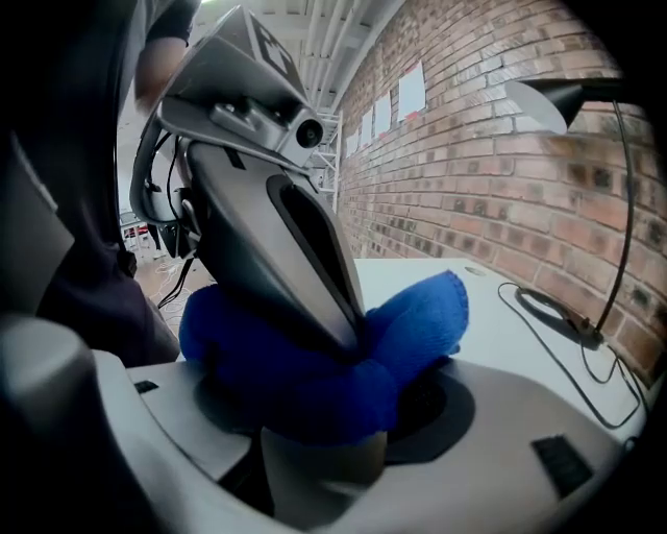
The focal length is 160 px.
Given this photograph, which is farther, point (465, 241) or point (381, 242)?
point (381, 242)

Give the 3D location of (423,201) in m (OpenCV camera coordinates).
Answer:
(0.381, -0.263, 0.579)

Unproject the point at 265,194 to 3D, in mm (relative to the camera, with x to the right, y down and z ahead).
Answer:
(-32, -33, 68)

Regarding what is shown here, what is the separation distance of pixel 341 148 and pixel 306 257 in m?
2.088

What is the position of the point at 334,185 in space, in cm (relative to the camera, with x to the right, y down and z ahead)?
(2.0, -98.1, 181.5)

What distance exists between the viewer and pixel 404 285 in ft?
0.760

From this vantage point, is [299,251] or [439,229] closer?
[299,251]

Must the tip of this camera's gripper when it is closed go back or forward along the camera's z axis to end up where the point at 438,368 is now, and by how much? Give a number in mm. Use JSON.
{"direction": "back", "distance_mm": 60}

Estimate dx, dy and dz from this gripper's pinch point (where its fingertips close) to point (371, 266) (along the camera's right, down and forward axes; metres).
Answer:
(0.082, -0.050, 0.188)

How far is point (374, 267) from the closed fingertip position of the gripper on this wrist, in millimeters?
208

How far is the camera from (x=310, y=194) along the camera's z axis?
0.108 meters

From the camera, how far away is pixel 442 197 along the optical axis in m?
0.482

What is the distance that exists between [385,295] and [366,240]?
991 mm

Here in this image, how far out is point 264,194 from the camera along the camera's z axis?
0.067 m

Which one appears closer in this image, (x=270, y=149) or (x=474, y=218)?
(x=270, y=149)

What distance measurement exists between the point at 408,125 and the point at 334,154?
1.302 m

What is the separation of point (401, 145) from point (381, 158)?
0.208 meters

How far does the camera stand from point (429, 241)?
56.4 cm

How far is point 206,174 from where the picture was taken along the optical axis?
1.82 inches

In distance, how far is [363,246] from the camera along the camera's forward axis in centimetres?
120.7

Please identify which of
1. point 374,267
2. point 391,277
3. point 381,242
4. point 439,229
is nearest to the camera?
point 391,277

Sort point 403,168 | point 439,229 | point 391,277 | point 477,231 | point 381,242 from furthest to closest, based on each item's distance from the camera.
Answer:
point 381,242, point 403,168, point 439,229, point 477,231, point 391,277

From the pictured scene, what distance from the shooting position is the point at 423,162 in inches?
21.29

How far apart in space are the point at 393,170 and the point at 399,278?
77.4 centimetres

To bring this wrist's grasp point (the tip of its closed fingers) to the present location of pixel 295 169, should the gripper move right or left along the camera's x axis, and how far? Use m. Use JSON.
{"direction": "left", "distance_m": 0.021}

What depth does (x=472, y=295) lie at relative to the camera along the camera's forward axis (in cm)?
20.6

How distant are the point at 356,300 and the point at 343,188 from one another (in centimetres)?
177.8
